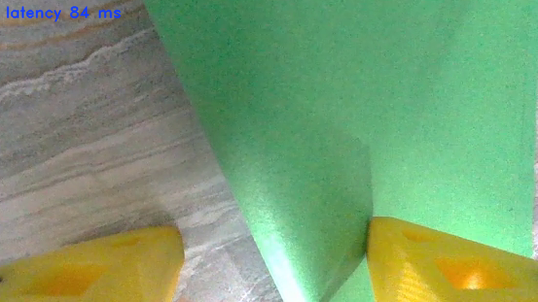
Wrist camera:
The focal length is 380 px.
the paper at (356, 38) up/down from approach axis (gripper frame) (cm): up 5.1
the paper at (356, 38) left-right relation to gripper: right
